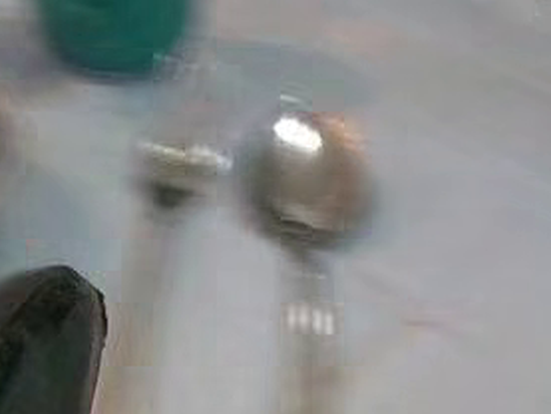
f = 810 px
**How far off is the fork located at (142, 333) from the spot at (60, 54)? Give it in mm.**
Around 175 mm, point to point.

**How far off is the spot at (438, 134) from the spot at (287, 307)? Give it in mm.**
Around 164 mm, point to point.

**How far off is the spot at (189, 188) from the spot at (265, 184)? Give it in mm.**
Around 26 mm, point to point.

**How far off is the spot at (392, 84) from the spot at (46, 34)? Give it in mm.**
Around 173 mm, point to point.

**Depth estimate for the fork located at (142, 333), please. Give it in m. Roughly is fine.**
It's roughly 0.21 m from the lens.

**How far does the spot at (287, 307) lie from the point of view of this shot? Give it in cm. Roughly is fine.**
Its depth is about 23 cm.

